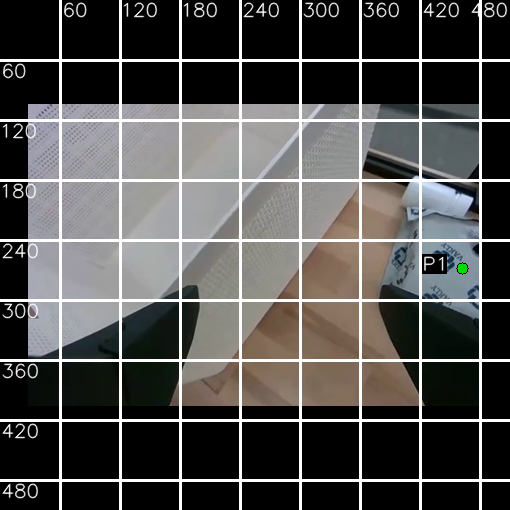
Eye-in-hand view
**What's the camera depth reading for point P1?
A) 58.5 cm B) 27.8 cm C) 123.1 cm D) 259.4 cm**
B

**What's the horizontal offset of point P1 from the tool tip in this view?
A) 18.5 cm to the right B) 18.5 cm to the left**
A

